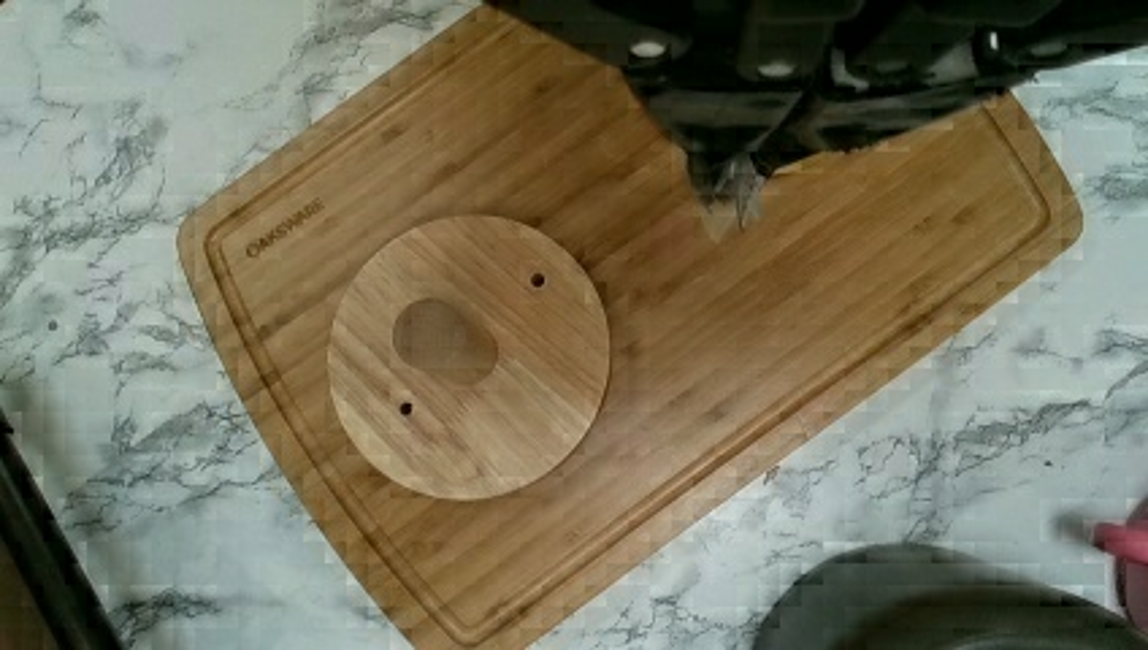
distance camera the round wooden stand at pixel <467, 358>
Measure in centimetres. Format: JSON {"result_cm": 36.0}
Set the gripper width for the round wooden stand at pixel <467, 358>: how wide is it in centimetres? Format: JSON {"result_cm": 13.8}
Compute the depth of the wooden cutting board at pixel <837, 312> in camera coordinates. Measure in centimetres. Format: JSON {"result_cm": 42.1}
